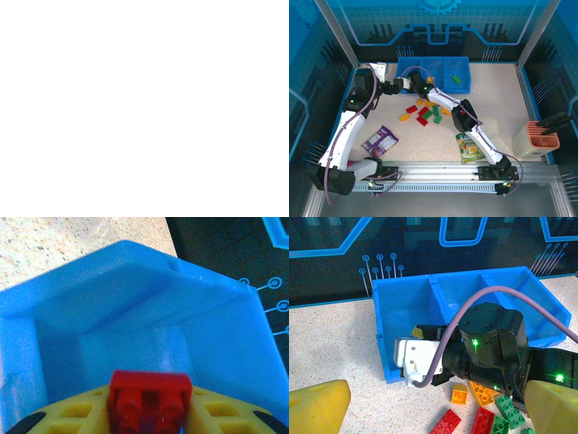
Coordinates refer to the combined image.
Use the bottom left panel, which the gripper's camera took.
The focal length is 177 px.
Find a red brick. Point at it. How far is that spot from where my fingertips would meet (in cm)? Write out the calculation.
Where the fingertips would meet: pixel (147, 393), depth ≈ 9.3 cm
Red brick: pixel (149, 395), depth ≈ 7.2 cm
Forward = object depth - fingertip depth = 7.2 - 9.3 = -2.1 cm
Right of the fingertips ≈ 0.0 cm
Down from the fingertips ≈ -0.7 cm
Distance = √(forward² + right² + down²) = √((-2.1)² + 0.0² + (-0.7)²) = 2.2 cm
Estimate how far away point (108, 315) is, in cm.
12.7
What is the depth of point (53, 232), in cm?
17.5
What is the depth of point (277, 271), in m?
0.26
